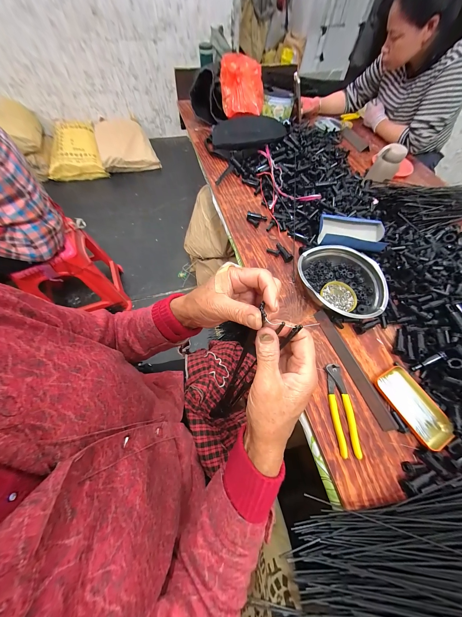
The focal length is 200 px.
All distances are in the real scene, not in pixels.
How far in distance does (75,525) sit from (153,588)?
9.8cm

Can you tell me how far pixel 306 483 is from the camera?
25.84 inches

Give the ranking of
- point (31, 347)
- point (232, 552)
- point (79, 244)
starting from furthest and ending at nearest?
point (79, 244)
point (232, 552)
point (31, 347)

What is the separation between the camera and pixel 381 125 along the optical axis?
1057mm

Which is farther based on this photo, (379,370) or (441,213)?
(441,213)

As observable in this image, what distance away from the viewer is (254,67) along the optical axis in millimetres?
919

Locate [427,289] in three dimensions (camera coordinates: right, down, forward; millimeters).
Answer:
(486, -46, 497)

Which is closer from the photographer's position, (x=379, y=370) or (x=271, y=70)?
(x=379, y=370)

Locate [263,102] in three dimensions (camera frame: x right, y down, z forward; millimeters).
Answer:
(152, -951, 929)

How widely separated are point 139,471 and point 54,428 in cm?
10.4

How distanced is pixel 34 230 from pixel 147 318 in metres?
0.836

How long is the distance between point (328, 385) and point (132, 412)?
0.373 m

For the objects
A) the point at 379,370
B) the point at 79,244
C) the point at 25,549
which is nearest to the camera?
the point at 25,549

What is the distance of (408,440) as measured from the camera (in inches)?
15.44

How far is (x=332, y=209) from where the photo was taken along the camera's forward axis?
615 millimetres

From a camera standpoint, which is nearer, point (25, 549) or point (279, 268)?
point (25, 549)

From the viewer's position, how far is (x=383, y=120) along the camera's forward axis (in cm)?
104.2

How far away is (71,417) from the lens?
175 millimetres

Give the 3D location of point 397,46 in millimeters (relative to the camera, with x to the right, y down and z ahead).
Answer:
(686, -1081, 829)

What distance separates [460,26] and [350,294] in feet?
4.000

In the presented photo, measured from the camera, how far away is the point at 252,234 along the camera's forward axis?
639 millimetres

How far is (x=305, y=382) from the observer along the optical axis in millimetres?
194

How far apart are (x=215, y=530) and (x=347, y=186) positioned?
0.965 m
